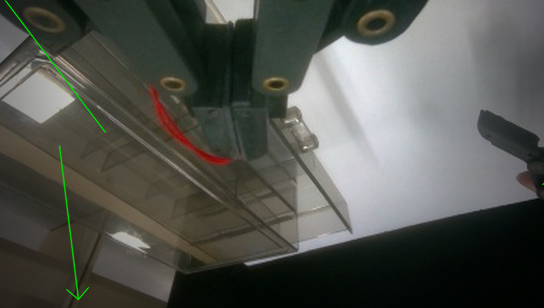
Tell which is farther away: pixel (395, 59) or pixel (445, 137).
pixel (445, 137)
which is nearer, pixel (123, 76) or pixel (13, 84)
pixel (13, 84)
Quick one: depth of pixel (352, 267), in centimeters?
about 79.8 cm
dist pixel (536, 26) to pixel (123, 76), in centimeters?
about 28.6 cm
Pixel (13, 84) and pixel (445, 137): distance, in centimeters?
about 34.0 cm
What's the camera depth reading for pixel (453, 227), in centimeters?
about 73.1 cm
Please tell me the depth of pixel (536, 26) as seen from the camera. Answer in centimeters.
about 22.7 cm
